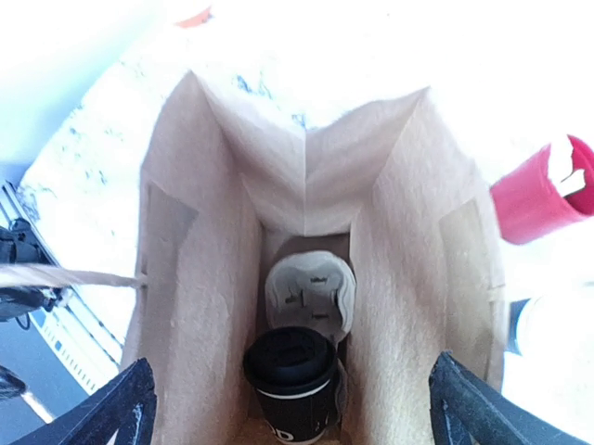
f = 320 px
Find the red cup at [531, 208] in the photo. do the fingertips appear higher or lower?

Lower

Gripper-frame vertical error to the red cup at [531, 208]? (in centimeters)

Down by 3.3 centimeters

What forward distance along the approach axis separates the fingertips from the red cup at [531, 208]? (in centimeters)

21.7 centimeters

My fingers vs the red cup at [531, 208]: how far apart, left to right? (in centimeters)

Right by 28.7 centimeters

